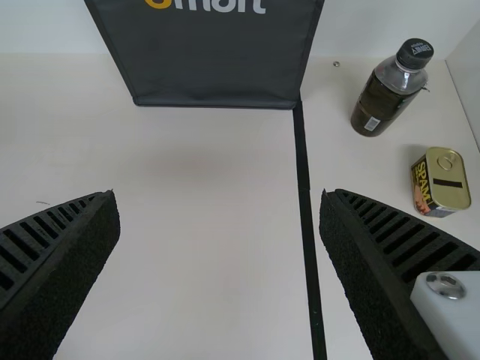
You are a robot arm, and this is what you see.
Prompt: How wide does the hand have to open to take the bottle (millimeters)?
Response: 72 mm

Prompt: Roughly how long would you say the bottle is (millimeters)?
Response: 164 mm

